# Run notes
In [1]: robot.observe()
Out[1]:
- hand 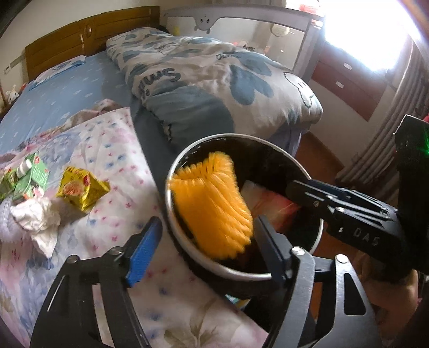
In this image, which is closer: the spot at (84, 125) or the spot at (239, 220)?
Of the spot at (84, 125) and the spot at (239, 220), the shallower in depth is the spot at (239, 220).
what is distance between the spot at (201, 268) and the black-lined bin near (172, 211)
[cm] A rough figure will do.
The spot at (201, 268) and the black-lined bin near (172, 211) sit about 6 centimetres from each other.
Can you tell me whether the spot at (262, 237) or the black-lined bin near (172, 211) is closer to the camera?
Measured from the camera, the closer of the spot at (262, 237) and the black-lined bin near (172, 211) is the spot at (262, 237).
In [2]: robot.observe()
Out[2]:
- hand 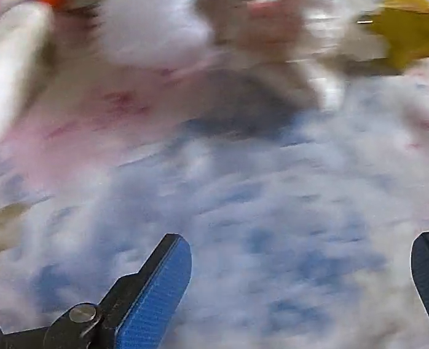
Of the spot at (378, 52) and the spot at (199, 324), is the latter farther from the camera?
no
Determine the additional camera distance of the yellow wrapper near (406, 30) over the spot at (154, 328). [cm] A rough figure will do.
The yellow wrapper near (406, 30) is more remote from the camera than the spot at (154, 328) by 9 centimetres.
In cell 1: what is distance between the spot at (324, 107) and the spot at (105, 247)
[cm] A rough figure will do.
The real-world distance between the spot at (324, 107) and the spot at (105, 247) is approximately 160 centimetres.
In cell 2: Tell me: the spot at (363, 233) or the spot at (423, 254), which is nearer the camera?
Measured from the camera, the closer of the spot at (363, 233) and the spot at (423, 254) is the spot at (423, 254).
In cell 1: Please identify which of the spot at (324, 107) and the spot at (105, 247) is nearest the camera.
In the depth comparison of the spot at (324, 107) and the spot at (105, 247), the closer one is the spot at (105, 247).
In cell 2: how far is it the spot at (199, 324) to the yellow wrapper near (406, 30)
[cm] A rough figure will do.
Measured point to point, the spot at (199, 324) and the yellow wrapper near (406, 30) are 19 centimetres apart.
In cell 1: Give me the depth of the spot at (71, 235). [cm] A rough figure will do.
The distance between the lens and the spot at (71, 235) is 14 centimetres.
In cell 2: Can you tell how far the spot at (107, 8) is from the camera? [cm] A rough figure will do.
Along the camera's viewing axis, the spot at (107, 8) is 19 centimetres out.
